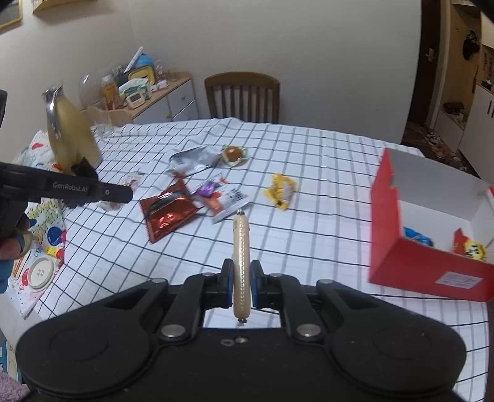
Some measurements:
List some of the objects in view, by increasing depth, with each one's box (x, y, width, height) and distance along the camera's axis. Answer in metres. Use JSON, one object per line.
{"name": "blue snack packet", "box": [404, 227, 30, 20], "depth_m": 0.295}
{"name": "brown packaged snack", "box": [139, 178, 59, 65], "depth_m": 0.374}
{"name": "yellow candy wrapper", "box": [263, 174, 33, 36], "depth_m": 0.388}
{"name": "purple candy", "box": [196, 181, 20, 17], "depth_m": 0.399}
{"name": "gold thermos jug", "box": [43, 85, 59, 89], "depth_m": 0.484}
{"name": "silver snack packet", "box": [165, 145, 56, 32], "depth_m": 0.492}
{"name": "brown packaged snack", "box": [224, 146, 19, 16], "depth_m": 0.496}
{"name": "drinking glass", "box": [87, 98, 27, 40], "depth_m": 0.705}
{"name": "wooden chair", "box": [81, 106, 52, 21], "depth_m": 0.746}
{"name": "drinking glass", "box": [154, 60, 12, 22], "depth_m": 1.056}
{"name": "drinking glass", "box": [167, 68, 13, 14], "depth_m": 1.118}
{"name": "wooden chair", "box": [204, 72, 76, 52], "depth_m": 1.163}

